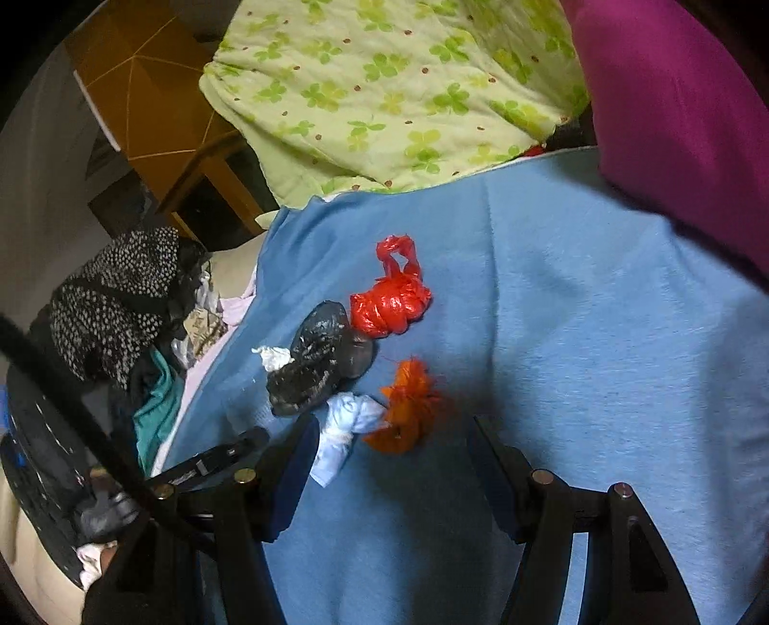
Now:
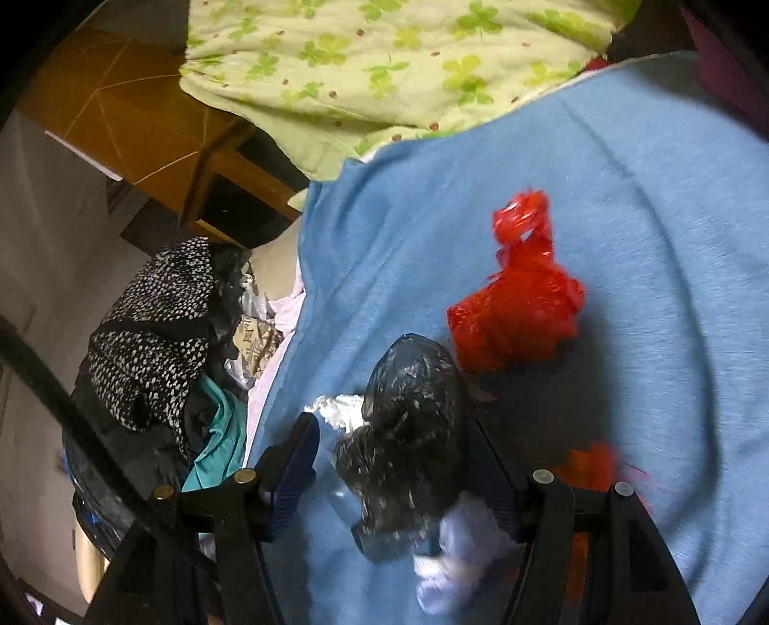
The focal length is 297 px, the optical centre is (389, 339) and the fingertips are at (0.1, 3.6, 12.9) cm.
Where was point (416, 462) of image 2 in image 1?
[317, 369]
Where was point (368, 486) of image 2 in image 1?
[285, 388]
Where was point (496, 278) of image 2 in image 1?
[379, 281]
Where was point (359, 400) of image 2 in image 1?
[287, 351]
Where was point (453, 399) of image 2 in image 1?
[343, 338]
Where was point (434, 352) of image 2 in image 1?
[339, 312]
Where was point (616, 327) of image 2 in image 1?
[448, 315]
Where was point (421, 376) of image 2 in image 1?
[329, 327]
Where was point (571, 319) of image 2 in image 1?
[418, 307]
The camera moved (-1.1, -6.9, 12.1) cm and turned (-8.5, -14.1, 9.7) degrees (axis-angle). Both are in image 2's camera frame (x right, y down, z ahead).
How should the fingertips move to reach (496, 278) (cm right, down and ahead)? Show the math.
Match in image 1: (379, 281)
Lens distortion: too large to triangulate
Depth ≈ 15.2 cm
Right of the camera ≈ 5.8 cm
Down from the camera ≈ -3.3 cm
Offset = (right, down, depth) - fingertips = (5.8, -3.3, 15.2) - (0.1, 3.6, 12.9) = (5.7, -6.9, 2.3) cm
Between the fingers? no
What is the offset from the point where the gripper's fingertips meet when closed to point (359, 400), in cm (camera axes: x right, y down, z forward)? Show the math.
Match in image 1: (287, 351)
Lens distortion: small
With the camera's turn undone = (287, 351) rotated by (8.5, 14.1, -9.7) degrees = (363, 318)
Shift in y = 318 - 400 = -82 px
Pixels from centre = 318 - 339 = -21 px
Depth = (focal length × move down - pixels from centre × move ahead) / shift = (297 × (-6.9) - (-21) × 12.1) / (-82) = (-2049.3 - (-254.1)) / (-82) = -1795.2 / (-82) = 21.9 cm
Right of the camera = (x - centre x) × depth / focal length = (359 - 389) × 21.9 / 297 = -2.2 cm
Down from the camera = (y - centre y) × depth / focal length = (400 - 339) × 21.9 / 297 = 4.5 cm
Offset = (right, down, depth) - fingertips = (-2.2, 4.5, 21.9) - (0.1, 3.6, 12.9) = (-2.3, 0.9, 9.0) cm
Between the fingers? no
